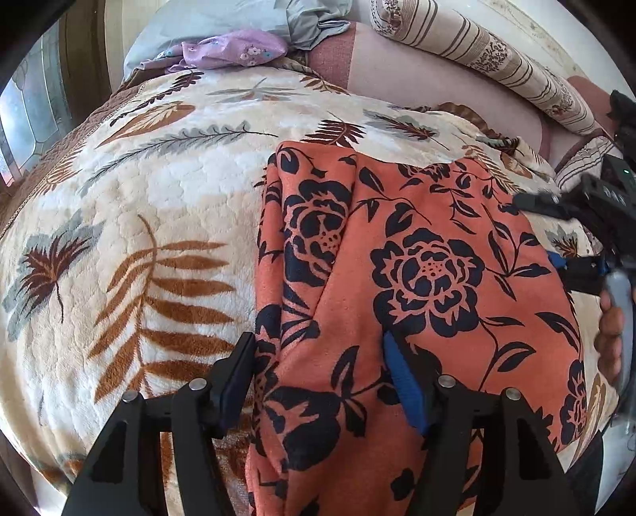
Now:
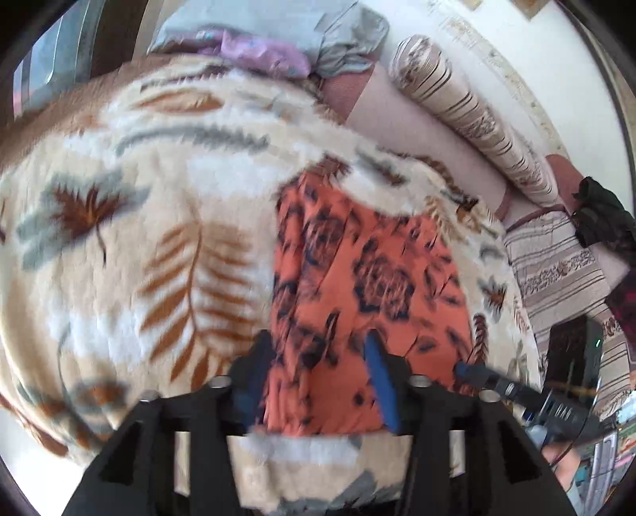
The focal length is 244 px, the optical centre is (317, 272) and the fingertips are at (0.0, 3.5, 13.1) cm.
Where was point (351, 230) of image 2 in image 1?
[363, 200]
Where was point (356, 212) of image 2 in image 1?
[371, 169]
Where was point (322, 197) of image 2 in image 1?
[310, 159]
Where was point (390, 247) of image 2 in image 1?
[432, 212]
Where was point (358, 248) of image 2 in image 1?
[378, 225]
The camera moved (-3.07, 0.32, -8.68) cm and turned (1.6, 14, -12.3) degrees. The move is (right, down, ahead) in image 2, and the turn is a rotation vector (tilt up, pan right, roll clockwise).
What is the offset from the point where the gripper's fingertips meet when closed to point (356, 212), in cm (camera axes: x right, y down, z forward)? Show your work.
Match in image 1: (371, 169)
Lens distortion: too large to triangulate
Estimated depth ≈ 25.0 cm
Right of the camera ≈ 4.1 cm
Down from the camera ≈ -6.3 cm
From the fingertips = (right, down, depth) − fingertips = (4.1, -6.3, 25.0) − (0.0, 3.5, 13.1) = (4.1, -9.8, 11.9) cm
Between the fingers? no
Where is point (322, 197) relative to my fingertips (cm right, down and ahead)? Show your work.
Match in image 1: (310, 159)
Lens distortion: small
With the camera's turn undone = (310, 159) rotated by (-1.6, -14, 12.3) degrees = (274, 159)
Shift in x = 274 − 322 = -48 px
Pixels from centre = 274 − 317 = -43 px
Depth = (focal length × move right − pixels from centre × move ahead) / shift = (244 × (-3.07) − (-43) × (-8.68)) / (-48) = (-749.08 − 373.24) / (-48) = -1122.32 / (-48) = 23.4 cm
Right of the camera ≈ 0.5 cm
Down from the camera ≈ -7.4 cm
From the fingertips = (right, down, depth) − fingertips = (0.5, -7.4, 23.4) − (0.0, 3.5, 13.1) = (0.5, -10.9, 10.3) cm
Between the fingers? no
